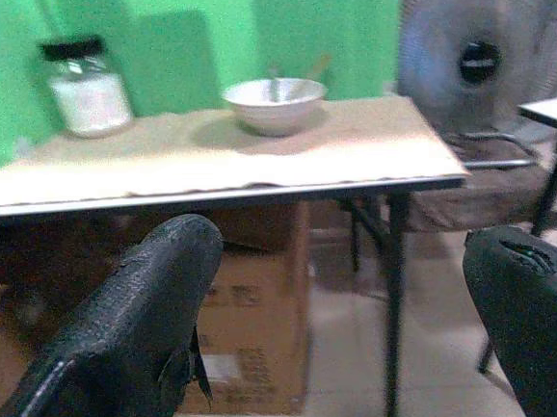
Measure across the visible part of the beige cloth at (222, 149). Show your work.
Actual size ≈ 61.4 cm
Edge pixels: (13, 163), (436, 135)
Apparent size = √((436 − 13)² + (163 − 135)²) = 424 px
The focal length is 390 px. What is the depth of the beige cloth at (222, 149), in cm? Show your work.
Distance from the camera = focal length × actual size / apparent size = 390 × 61.4 / 424 = 56.5 cm
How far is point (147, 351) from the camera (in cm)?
6.4
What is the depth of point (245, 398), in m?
0.835
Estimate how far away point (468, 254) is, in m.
0.097
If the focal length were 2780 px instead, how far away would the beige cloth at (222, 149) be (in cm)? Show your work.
Distance from the camera = focal length × actual size / apparent size = 2780 × 61.4 / 424 = 402.6 cm
